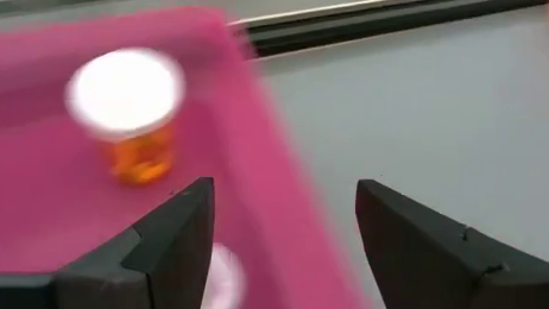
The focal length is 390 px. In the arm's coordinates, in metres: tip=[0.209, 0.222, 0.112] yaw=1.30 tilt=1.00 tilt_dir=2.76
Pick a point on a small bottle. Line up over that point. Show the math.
Small bottle: pixel (126, 86)
Where the gripper would land: (237, 293)
Gap right in the image ≈ -0.062 m
Gap up in the image ≈ 0.070 m
Image right, in the arm's axes = (cos(yaw), sin(yaw)) = (cos(1.30), sin(1.30)) = (0.267, 0.964)
Image up, in the arm's axes = (-sin(yaw), cos(yaw)) = (-0.964, 0.267)
Move = gap right · image right + gap up · image up = -0.062 · (0.267, 0.964) + 0.070 · (-0.964, 0.267) = (-0.084, -0.041) m
New position = tip + move = (0.209, 0.222) + (-0.084, -0.041) = (0.125, 0.181) m
Distance to move = √((-0.084)² + (-0.041)²) = 0.093 m
Lined up already (within 0.02 m)? 0.093 ≥ 0.02, so no
